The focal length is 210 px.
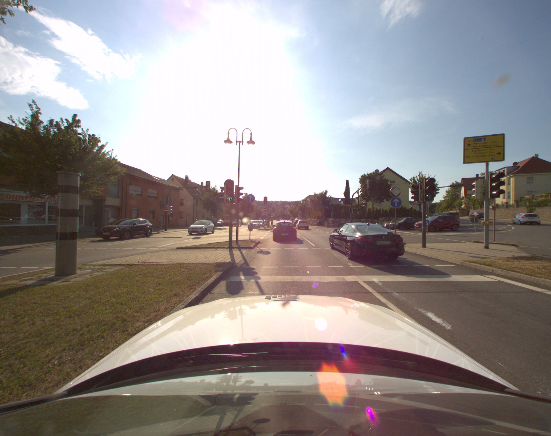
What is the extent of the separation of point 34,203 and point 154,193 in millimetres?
15087

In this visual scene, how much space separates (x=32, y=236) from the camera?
15.7m

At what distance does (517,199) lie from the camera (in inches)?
1658

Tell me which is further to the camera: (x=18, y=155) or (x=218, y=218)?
(x=218, y=218)

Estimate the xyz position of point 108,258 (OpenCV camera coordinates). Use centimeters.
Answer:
(-672, 164, 812)

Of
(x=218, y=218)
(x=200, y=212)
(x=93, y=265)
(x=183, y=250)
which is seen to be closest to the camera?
(x=93, y=265)

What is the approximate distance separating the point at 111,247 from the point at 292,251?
979cm

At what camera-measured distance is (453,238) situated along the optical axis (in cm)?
1412

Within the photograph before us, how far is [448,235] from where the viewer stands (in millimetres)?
16766

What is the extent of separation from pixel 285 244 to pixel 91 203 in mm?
23116

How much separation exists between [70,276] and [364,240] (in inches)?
334

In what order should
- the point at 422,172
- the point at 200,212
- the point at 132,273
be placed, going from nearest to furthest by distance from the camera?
1. the point at 132,273
2. the point at 422,172
3. the point at 200,212

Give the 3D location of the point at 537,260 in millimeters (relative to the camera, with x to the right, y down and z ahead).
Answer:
(7898, 1308, 6297)

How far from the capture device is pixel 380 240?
6762 mm

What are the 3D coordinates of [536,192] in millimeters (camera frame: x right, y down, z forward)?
(48180, -4418, 38700)

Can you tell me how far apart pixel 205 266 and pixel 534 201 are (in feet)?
173

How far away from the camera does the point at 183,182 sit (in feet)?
149

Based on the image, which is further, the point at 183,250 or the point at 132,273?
the point at 183,250

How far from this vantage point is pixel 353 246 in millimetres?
7133

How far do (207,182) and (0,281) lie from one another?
23.7 meters

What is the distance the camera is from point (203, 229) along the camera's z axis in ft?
70.0

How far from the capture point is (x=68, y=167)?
615 inches

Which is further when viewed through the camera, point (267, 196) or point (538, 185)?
point (538, 185)
